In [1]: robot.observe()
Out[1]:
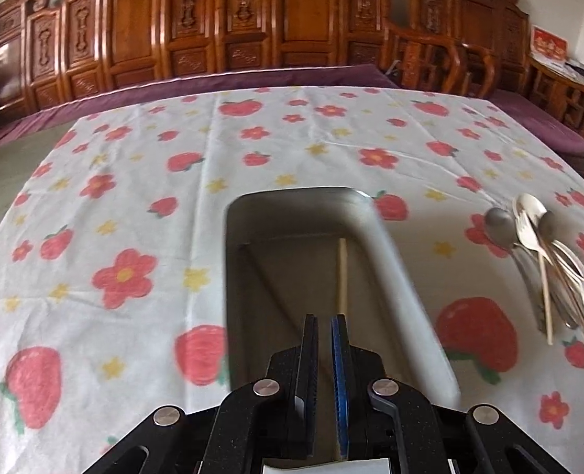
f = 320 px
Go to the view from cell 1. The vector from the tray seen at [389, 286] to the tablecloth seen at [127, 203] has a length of thirty-one centimetres.
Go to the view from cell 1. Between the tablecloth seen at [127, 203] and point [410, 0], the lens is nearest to the tablecloth seen at [127, 203].
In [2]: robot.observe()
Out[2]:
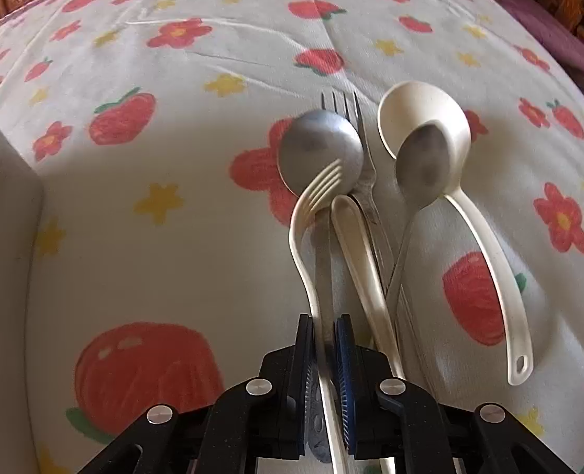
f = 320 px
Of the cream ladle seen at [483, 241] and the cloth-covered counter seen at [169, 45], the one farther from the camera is the cloth-covered counter.
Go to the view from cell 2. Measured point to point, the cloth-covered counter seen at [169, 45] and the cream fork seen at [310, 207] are nineteen centimetres apart.
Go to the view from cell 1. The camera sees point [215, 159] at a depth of forty-one centimetres.
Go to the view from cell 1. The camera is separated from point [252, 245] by thirty centimetres.
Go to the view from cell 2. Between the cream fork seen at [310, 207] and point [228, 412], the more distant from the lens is the cream fork seen at [310, 207].
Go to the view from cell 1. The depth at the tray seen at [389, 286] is twenty-four centimetres.
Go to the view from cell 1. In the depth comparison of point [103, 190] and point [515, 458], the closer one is point [515, 458].
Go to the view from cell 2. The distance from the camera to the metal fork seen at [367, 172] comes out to seventeen centimetres.
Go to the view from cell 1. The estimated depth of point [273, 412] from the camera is eight centimetres.
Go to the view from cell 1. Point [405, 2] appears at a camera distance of one hundred seven centimetres.
